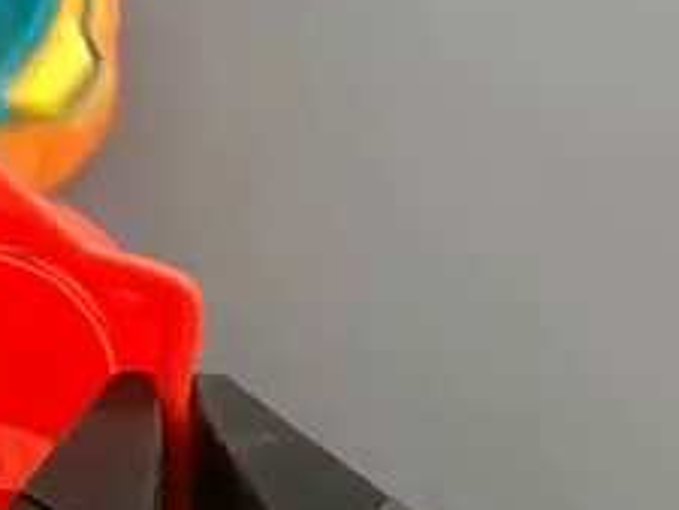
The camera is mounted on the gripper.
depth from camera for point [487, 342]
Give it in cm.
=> 25.0
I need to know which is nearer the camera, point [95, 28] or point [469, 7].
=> point [95, 28]
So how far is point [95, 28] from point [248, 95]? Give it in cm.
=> 6.2
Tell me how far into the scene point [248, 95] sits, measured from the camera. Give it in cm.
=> 26.1
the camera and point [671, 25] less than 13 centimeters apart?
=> No
